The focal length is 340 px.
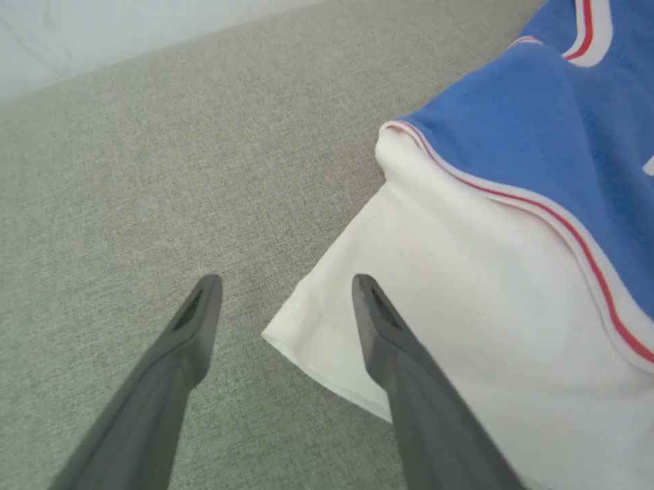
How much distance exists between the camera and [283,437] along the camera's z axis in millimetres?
116

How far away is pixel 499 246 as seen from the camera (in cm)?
13.6

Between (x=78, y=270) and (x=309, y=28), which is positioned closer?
(x=78, y=270)

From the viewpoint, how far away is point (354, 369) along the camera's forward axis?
0.394 ft

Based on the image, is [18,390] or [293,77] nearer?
[18,390]

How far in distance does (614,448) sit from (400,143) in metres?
0.131

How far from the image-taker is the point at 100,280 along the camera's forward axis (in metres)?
0.140

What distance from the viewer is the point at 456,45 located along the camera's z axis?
0.234 metres

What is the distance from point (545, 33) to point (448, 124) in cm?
12.3

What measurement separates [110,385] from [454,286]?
0.449 ft

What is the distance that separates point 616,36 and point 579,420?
223 millimetres

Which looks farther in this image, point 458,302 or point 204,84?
point 204,84

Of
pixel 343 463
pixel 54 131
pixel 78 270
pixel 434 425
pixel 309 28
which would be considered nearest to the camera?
pixel 434 425

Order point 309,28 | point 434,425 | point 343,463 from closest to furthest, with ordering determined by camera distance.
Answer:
point 434,425
point 343,463
point 309,28

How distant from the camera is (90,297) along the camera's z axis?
0.136 m

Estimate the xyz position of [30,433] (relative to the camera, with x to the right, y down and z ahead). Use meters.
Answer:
(-0.110, 0.070, 0.112)

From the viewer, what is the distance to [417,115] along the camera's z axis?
166 millimetres

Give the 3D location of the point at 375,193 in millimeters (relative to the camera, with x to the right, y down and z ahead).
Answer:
(23, -25, 164)

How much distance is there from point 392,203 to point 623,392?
104mm

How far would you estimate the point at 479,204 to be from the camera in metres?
0.142

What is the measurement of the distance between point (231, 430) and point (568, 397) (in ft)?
0.381

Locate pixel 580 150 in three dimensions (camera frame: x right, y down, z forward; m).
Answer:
(0.112, -0.042, 0.154)

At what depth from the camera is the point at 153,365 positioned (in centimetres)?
6.9
